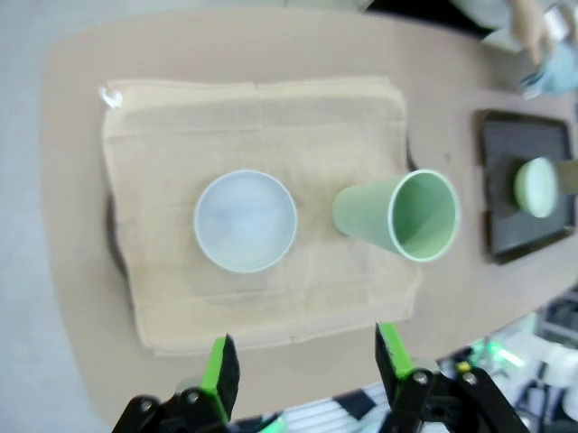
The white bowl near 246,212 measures 126mm across.
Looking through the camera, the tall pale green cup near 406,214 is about 372mm away.
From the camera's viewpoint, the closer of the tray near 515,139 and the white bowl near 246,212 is the white bowl.
